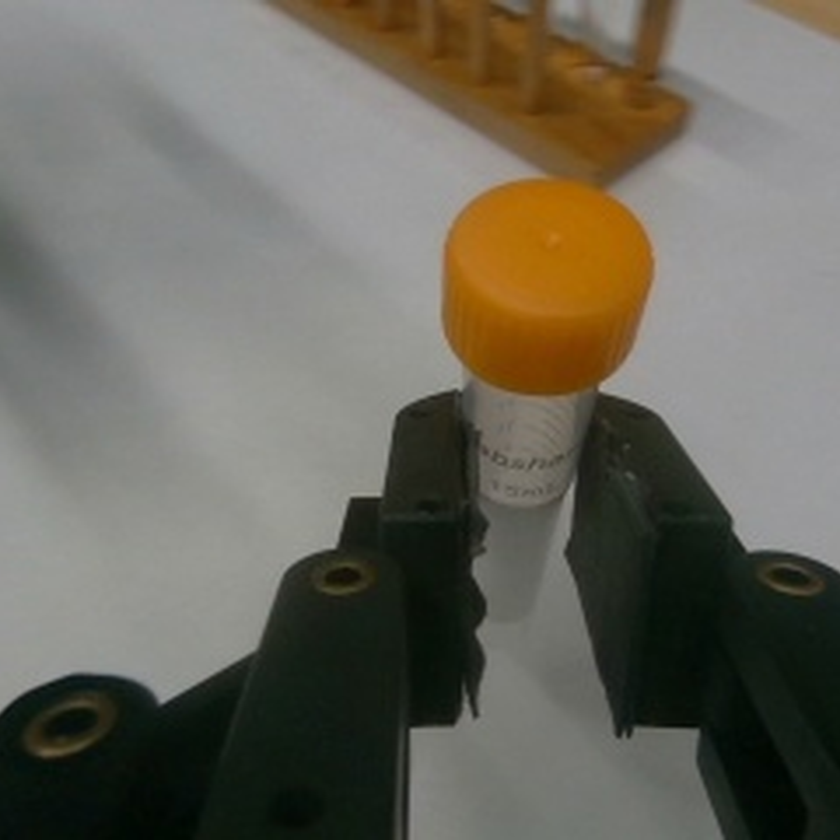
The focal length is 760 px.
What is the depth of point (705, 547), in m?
0.074
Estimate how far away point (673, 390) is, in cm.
25.5
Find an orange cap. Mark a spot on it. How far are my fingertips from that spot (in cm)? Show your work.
Where the fingertips would meet: pixel (506, 477), depth ≈ 11.2 cm
Orange cap: pixel (547, 253), depth ≈ 6.4 cm
Ahead = object depth - fingertip depth = 6.4 - 11.2 = -4.8 cm
Right of the fingertips ≈ 0.0 cm
Down from the fingertips ≈ -2.2 cm
Distance = sqrt(ahead^2 + right^2 + down^2) = sqrt((-4.8)^2 + 0.0^2 + (-2.2)^2) = 5.3 cm
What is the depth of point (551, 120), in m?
0.315
